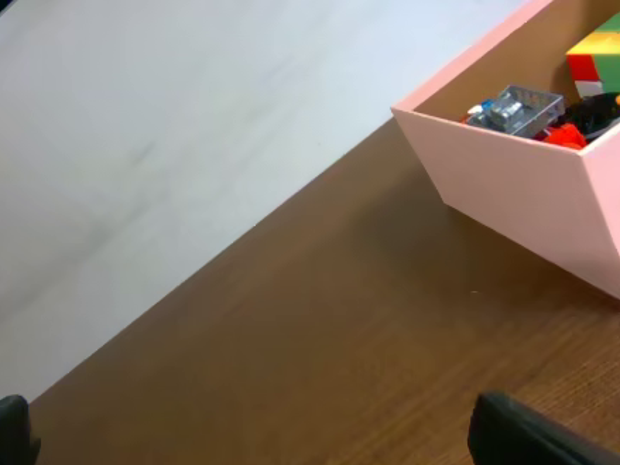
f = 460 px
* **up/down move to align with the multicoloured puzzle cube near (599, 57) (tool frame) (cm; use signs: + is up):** 6
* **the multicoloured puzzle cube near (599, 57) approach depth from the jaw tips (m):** 0.29
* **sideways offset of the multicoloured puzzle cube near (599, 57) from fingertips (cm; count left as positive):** -25
